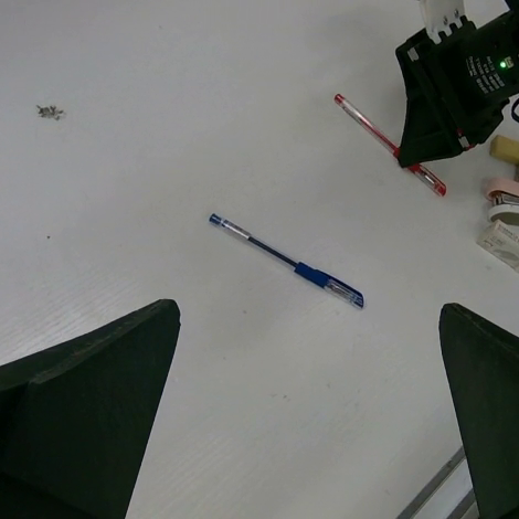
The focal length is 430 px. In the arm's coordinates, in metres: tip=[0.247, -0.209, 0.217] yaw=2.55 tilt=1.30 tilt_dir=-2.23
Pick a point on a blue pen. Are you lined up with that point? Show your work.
Blue pen: pixel (288, 262)
Going straight down, the gripper lands at: (257, 385)
Offset right in the picture ≈ 0.018 m
Offset up in the picture ≈ 0.100 m
Picture right, in the arm's axes = (cos(yaw), sin(yaw)) = (cos(2.55), sin(2.55)) = (-0.830, 0.558)
Picture up, in the arm's axes = (-sin(yaw), cos(yaw)) = (-0.558, -0.830)
Move = offset right × picture right + offset up × picture up = 0.018 × (-0.830, 0.558) + 0.100 × (-0.558, -0.830) = (-0.071, -0.073) m
New position = tip + move = (0.247, -0.209) + (-0.071, -0.073) = (0.176, -0.282) m
Length of the move = √((-0.071)² + (-0.073)²) = 0.102 m
Lined up (within 0.02 m)? 0.102 ≥ 0.02, so no
